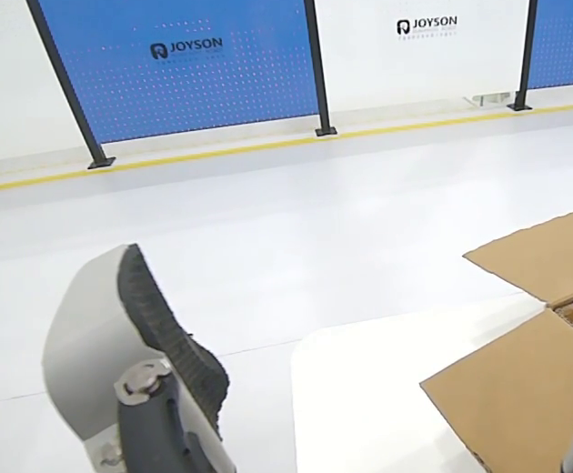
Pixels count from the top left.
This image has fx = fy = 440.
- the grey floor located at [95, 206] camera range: 2.47 m
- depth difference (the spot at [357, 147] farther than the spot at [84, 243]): 0.55 m
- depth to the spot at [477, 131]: 2.69 m
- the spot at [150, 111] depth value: 2.84 m
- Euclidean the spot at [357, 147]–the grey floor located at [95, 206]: 1.47 m
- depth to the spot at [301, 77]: 2.76 m
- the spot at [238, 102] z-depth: 2.83 m
